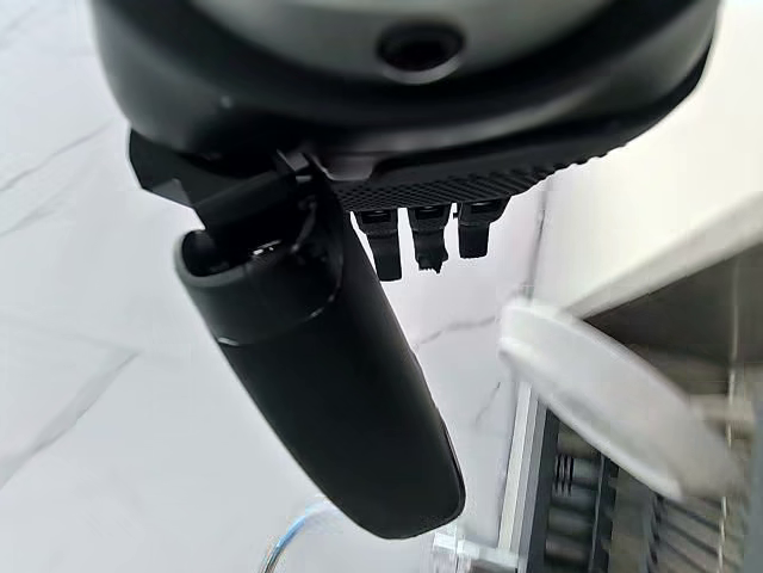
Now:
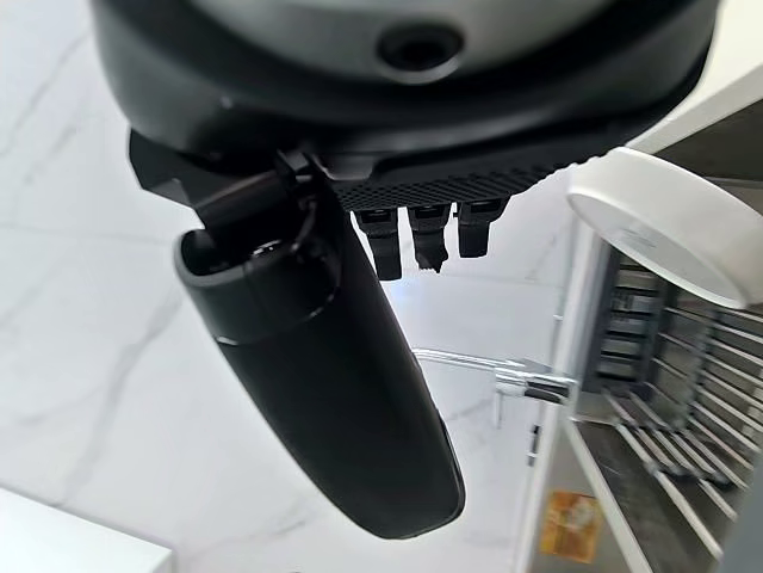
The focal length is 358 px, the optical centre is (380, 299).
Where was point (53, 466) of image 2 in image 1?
out of view
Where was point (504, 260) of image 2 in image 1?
[453, 416]
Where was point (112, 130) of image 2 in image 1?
[78, 241]
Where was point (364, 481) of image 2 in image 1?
on the gripper
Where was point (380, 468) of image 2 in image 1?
on the gripper
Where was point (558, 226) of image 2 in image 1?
[504, 386]
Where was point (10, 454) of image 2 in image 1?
out of view
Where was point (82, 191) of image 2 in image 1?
[23, 293]
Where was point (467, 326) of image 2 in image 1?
hidden
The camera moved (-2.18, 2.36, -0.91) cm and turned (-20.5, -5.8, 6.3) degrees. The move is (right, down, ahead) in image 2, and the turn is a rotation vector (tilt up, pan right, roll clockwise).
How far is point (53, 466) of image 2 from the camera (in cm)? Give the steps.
Same point in image 1: out of view, so can't triangulate
Depth by eye ~ 76.9 cm
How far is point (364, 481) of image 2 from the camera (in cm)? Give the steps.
Same point in image 1: it moves with the camera, so can't triangulate
Depth by eye ~ 7.1 cm
